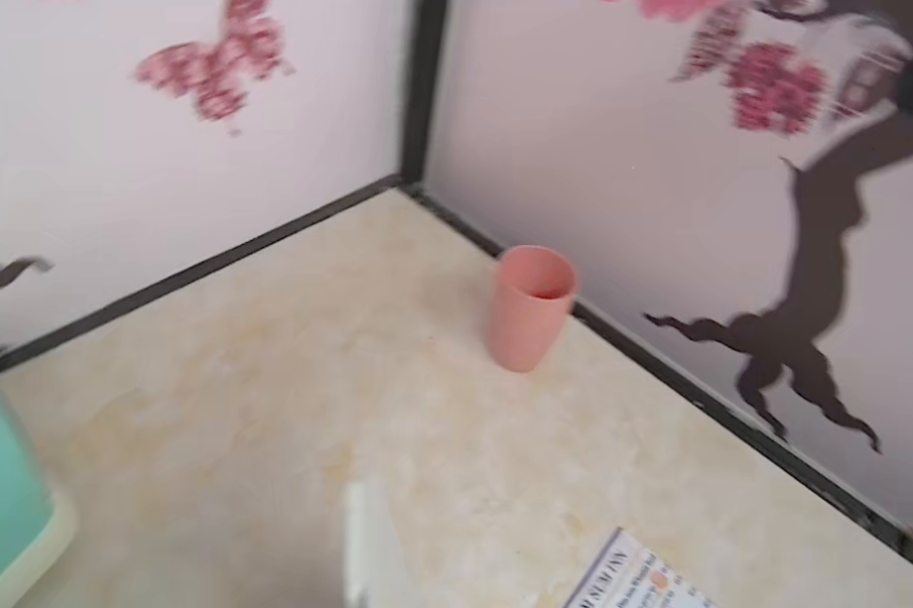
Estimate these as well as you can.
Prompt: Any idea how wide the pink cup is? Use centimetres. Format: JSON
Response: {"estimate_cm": 7.0}

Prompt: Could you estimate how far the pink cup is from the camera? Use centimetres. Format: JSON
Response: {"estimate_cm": 67.0}

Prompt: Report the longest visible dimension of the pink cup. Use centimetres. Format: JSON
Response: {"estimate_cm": 11.9}

